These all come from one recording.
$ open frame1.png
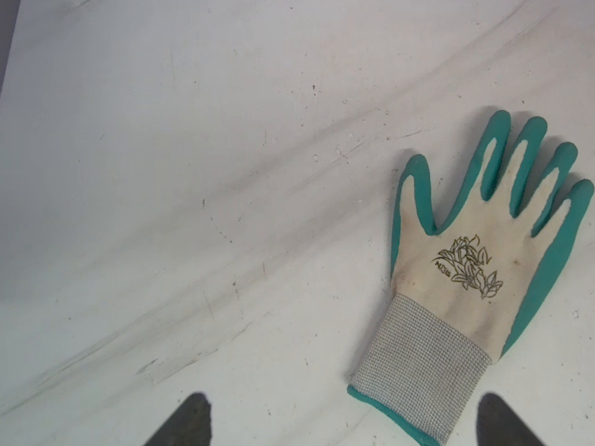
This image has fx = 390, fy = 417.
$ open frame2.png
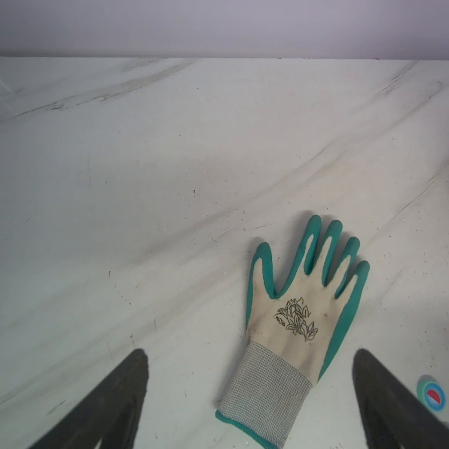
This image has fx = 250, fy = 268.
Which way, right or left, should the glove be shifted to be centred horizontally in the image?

left

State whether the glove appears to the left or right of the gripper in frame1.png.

right

